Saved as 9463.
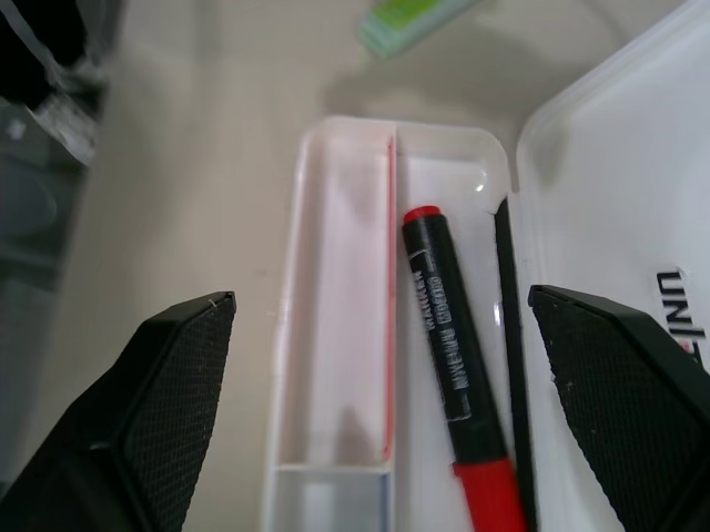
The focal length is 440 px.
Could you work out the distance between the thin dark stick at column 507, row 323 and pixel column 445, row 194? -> about 6.2 cm
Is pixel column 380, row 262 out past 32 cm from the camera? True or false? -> false
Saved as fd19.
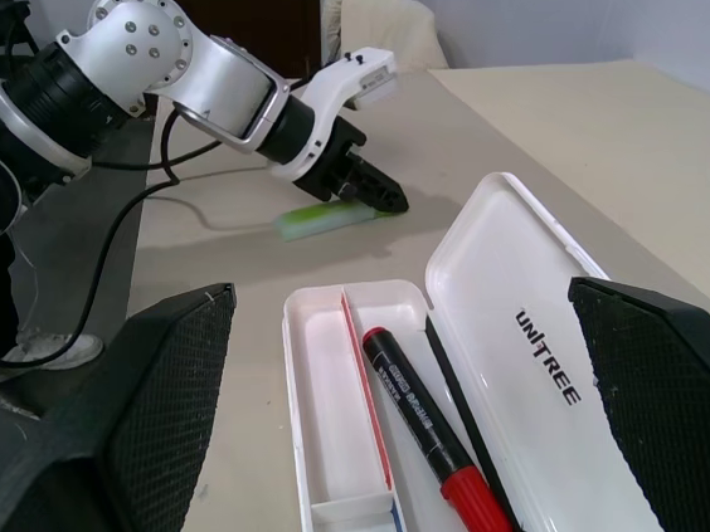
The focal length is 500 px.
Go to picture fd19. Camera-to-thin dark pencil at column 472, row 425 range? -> about 24.0 cm
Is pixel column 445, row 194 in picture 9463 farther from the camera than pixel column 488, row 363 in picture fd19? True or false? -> false
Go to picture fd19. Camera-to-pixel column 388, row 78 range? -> about 36.2 cm
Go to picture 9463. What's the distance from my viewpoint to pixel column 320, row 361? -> about 17.1 cm
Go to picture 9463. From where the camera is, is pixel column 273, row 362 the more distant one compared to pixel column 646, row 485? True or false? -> true
